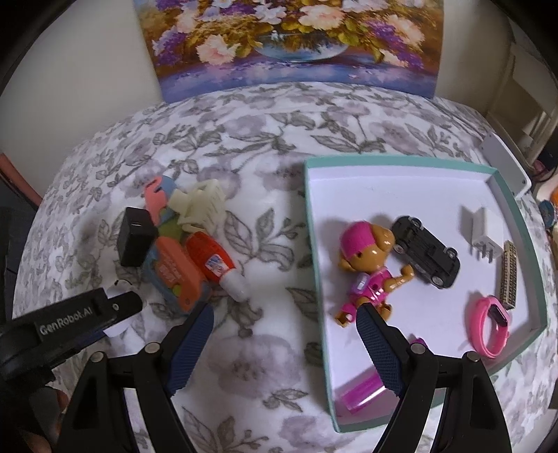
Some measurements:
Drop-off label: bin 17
[request] Depth comparison between the teal-rimmed white tray seen at <401, 162> and the spot seen at <425, 251>: which is farther?
[reply] The teal-rimmed white tray.
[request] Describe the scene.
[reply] A black gripper reaches over a table covered with a grey and white leaf-patterned cloth. A white tray with a green rim holds several small objects on the right, and a pile of small colourful objects sits on the cloth to the left. A colourful floral picture is at the back.
[request] Between the teal-rimmed white tray seen at <401, 162> and the spot seen at <425, 251>, how far is it? (in millimeters)
[reply] 105 mm.
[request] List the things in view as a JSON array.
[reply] ["tray", "pink and orange figure", "black object in the tray", "pink ring", "pink stick", "white object in the tray", "pile of small objects", "patterned tablecloth", "floral picture", "black gripper"]
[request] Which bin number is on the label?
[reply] The label says bin 17.
[request] Can you measure the pink stick seen at <358, 390> to the point at <359, 277>? (in millimeters)
[reply] 89 mm.
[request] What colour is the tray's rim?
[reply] The tray's rim is pale green.
